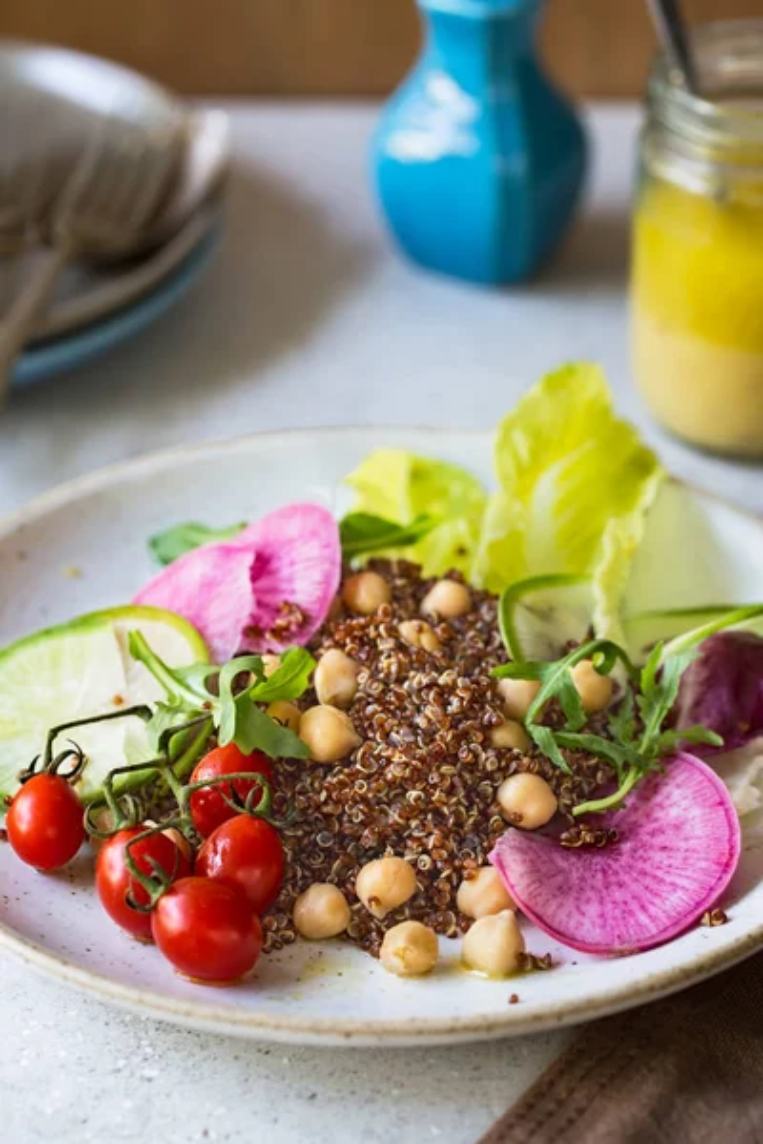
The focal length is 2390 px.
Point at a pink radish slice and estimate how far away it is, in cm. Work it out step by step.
Position in the image: (632, 868)
Endpoints: (523, 912), (737, 818)
Apparent size = sqrt((737 - 523)^2 + (912 - 818)^2) = 234 px
True size: about 5.8 cm
Distance from the camera = focal length * true size / apparent size = 2390 * 5.8 / 234 = 59.2 cm
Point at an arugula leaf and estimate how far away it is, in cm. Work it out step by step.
Position in the image: (622, 721)
Endpoints: (493, 674), (718, 736)
Apparent size = sqrt((718 - 493)^2 + (736 - 674)^2) = 233 px
True size: about 6.1 cm
Distance from the camera = focal length * true size / apparent size = 2390 * 6.1 / 233 = 62.6 cm
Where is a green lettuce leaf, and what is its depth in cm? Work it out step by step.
Position in the image: (567, 490)
Endpoints: (577, 365), (598, 633)
Apparent size = sqrt((598 - 577)^2 + (633 - 365)^2) = 269 px
True size: about 8.1 cm
Distance from the camera = focal length * true size / apparent size = 2390 * 8.1 / 269 = 72.0 cm
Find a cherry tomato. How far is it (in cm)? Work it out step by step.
Position in the image: (206, 931)
Endpoints: (163, 895), (250, 967)
Apparent size = sqrt((250 - 163)^2 + (967 - 895)^2) = 113 px
True size: about 2.7 cm
Distance from the camera = focal length * true size / apparent size = 2390 * 2.7 / 113 = 57.1 cm
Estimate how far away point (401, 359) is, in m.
0.911
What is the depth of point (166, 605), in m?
0.678
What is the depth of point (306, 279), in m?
0.966
